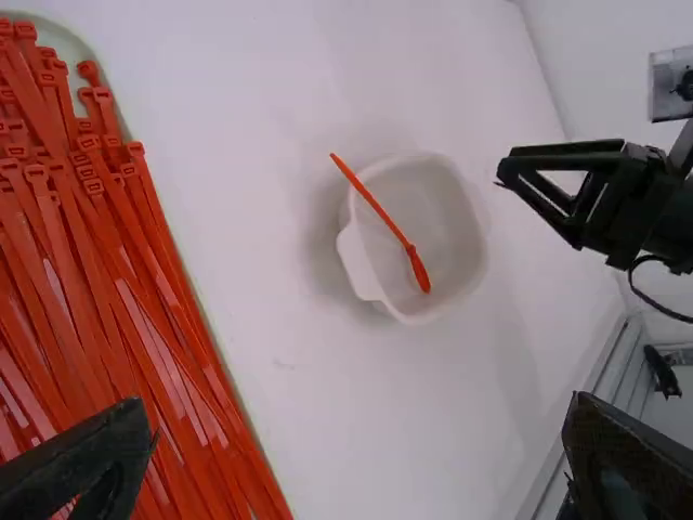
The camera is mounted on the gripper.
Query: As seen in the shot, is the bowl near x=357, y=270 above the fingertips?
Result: Yes.
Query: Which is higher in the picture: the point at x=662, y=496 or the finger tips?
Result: The finger tips.
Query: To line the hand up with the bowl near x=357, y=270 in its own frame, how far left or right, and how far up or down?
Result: 0.001 meters to the right, 0.072 meters down.
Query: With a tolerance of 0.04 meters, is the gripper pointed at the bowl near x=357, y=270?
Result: No
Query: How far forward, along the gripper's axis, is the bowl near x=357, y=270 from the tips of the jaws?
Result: Approximately 0.215 meters.
